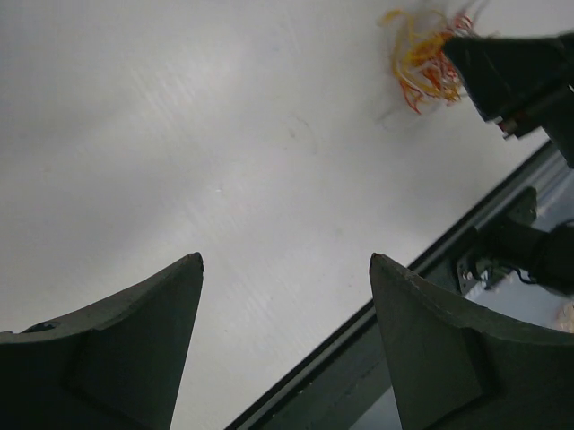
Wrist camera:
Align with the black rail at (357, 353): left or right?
Right
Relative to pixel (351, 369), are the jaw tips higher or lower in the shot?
Higher
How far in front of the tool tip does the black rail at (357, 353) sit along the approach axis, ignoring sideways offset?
Around 7.1cm
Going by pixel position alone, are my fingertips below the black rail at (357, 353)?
No
